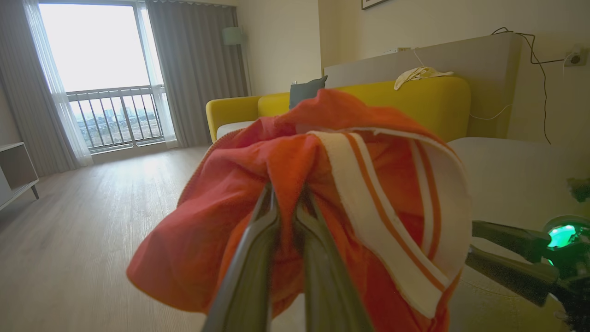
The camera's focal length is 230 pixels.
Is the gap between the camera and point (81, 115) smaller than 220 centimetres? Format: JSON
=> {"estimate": false}
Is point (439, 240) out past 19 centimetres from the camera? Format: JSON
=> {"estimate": false}
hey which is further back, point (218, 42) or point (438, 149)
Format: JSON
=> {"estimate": "point (218, 42)"}
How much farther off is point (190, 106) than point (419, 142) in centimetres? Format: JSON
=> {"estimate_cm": 332.2}
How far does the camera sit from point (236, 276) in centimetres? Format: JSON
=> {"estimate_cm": 6.0}
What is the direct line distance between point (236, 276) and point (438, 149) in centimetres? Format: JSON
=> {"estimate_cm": 10.1}
